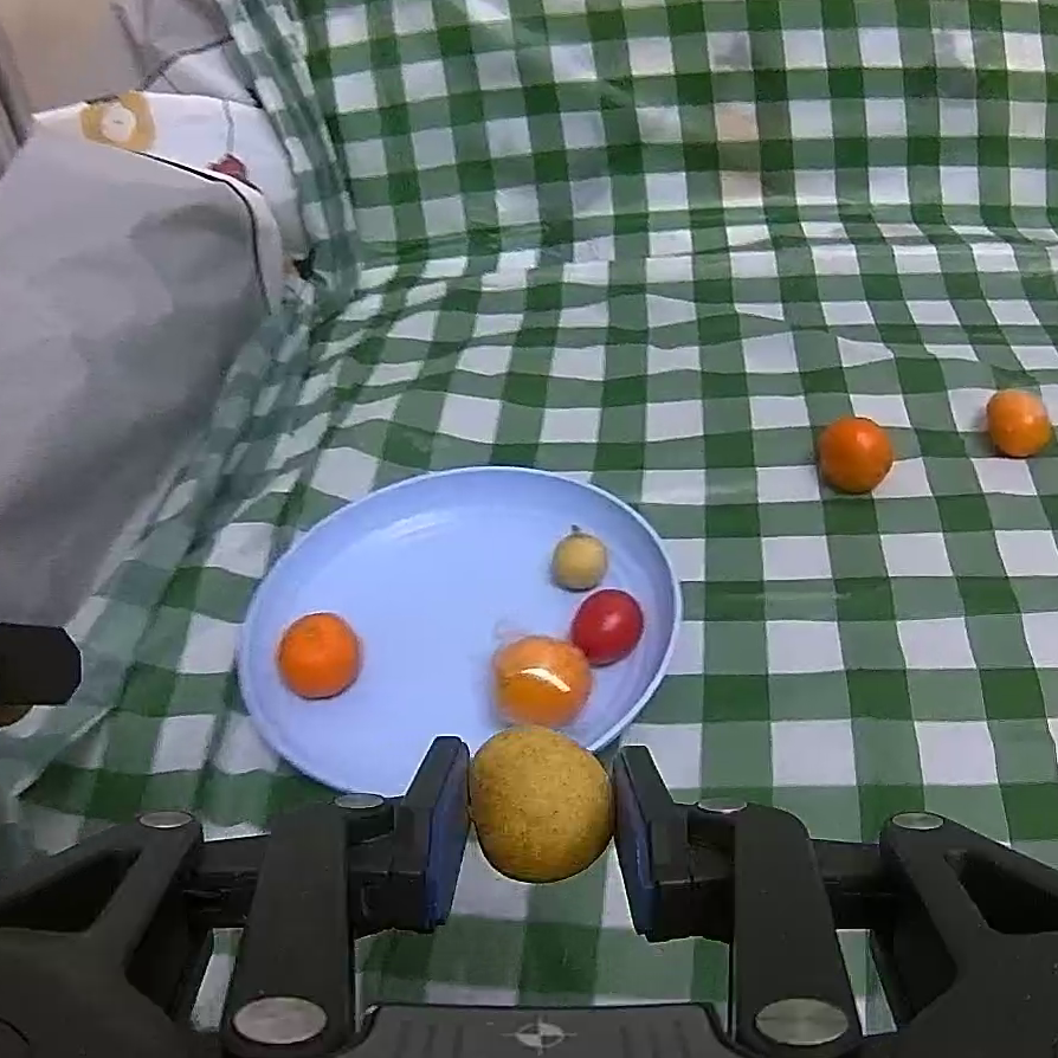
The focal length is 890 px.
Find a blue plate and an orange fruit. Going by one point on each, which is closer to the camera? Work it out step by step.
Blue plate: at (434, 567), depth ≈ 43.0 cm
Orange fruit: at (316, 652), depth ≈ 37.2 cm
Compare the depths: 37.2 < 43.0
Closer to the camera: orange fruit
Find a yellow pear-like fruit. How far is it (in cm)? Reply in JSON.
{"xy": [540, 791], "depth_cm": 12.5}
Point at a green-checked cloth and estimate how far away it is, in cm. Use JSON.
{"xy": [704, 113], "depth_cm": 61.9}
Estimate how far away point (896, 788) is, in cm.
31.0
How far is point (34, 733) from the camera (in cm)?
34.6
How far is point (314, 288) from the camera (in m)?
0.66
